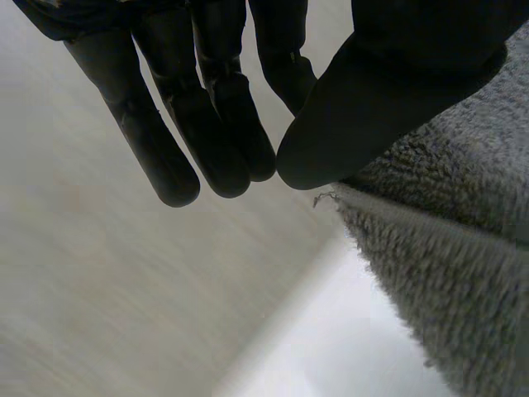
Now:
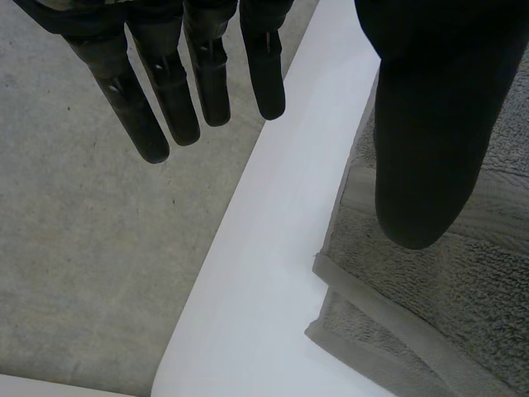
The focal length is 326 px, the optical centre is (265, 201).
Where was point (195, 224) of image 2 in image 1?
[257, 330]
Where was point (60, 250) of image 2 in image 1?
[117, 322]
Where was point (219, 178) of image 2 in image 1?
[295, 286]
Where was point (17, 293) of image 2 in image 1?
[60, 356]
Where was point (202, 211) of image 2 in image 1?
[268, 317]
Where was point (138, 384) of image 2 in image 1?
out of view
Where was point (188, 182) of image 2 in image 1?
[263, 283]
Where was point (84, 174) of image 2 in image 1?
[167, 250]
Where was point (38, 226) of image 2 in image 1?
[106, 291]
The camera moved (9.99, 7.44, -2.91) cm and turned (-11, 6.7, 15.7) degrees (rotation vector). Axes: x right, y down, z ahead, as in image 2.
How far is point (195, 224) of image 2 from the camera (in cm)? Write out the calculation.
Match in image 1: (257, 330)
Lens distortion: small
Corrected for the turn = (257, 330) rotated by (11, -6.7, -15.7) degrees = (246, 266)
Disparity in x = 246 - 195 = 51 px
Pixels from centre = 246 - 265 = -19 px
Depth = (focal length × move right - pixels from centre × move ahead) / disparity = (326 × 9.99 - (-19) × (-2.91)) / 51 = (3256.74 - 55.29) / 51 = 3201.45 / 51 = 62.8 cm
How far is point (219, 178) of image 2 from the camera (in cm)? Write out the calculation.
Match in image 1: (295, 286)
Lens distortion: small
Corrected for the turn = (295, 286) rotated by (11, -6.7, -15.7) degrees = (270, 216)
Disparity in x = 270 - 219 = 51 px
Pixels from centre = 270 - 265 = 5 px
Depth = (focal length × move right - pixels from centre × move ahead) / disparity = (326 × 9.99 - 5 × (-2.91)) / 51 = (3256.74 - (-14.55)) / 51 = 3271.29 / 51 = 64.1 cm
